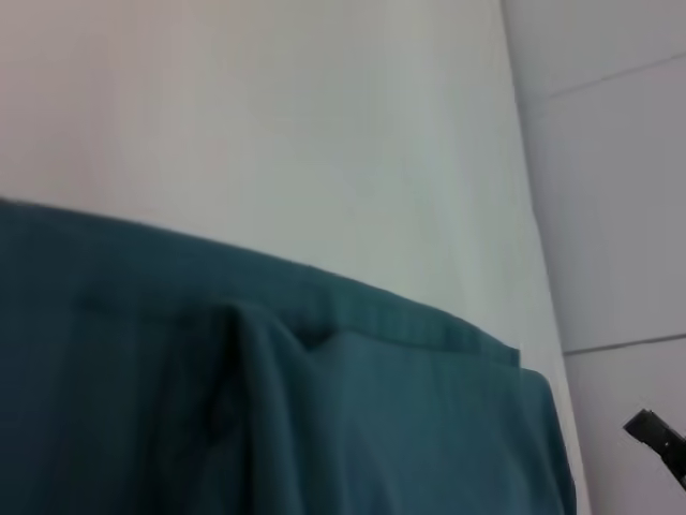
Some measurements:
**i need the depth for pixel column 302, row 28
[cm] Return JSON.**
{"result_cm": 34.7}

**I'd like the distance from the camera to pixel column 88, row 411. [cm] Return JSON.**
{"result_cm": 17.0}

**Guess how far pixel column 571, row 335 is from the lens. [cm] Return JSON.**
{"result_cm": 89.2}

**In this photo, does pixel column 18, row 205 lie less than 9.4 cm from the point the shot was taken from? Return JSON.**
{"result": false}

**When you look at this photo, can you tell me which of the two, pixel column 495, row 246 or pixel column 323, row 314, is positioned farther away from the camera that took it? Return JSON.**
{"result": "pixel column 495, row 246"}

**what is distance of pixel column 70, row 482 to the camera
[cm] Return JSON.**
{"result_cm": 16.1}

